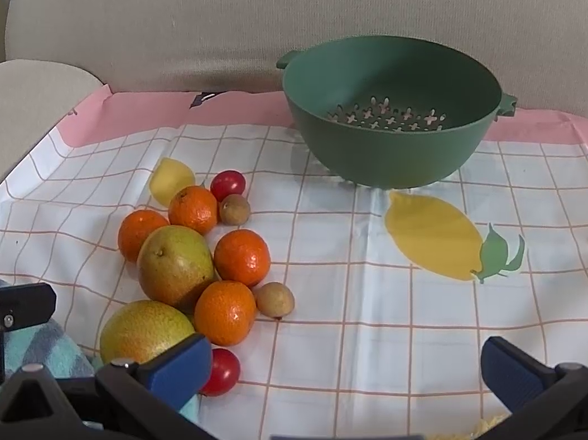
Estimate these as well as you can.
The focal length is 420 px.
To grasp the small brown round fruit @ 274,298, what opening width is needed? No need to be exact. around 3cm
Who's farther from the camera here, the green colander or the red cherry tomato @ 225,364? the green colander
Camera-to-small brown round fruit @ 274,298 range? No need to be exact. around 28cm
